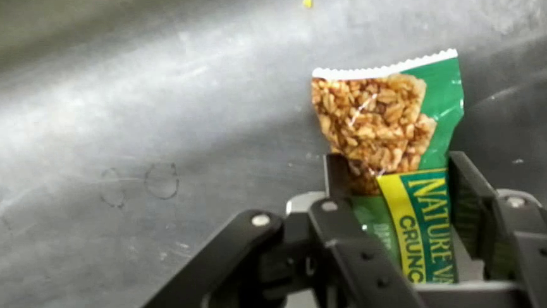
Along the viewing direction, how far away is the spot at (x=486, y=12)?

Its depth is about 165 millimetres.

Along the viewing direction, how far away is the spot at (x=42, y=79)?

Its depth is about 199 millimetres.

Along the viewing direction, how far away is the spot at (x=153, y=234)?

Its depth is about 214 millimetres.

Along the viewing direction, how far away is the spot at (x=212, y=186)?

Its depth is about 204 millimetres.

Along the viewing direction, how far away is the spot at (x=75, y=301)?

Its depth is about 231 millimetres.

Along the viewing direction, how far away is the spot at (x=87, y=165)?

Its depth is about 208 millimetres.

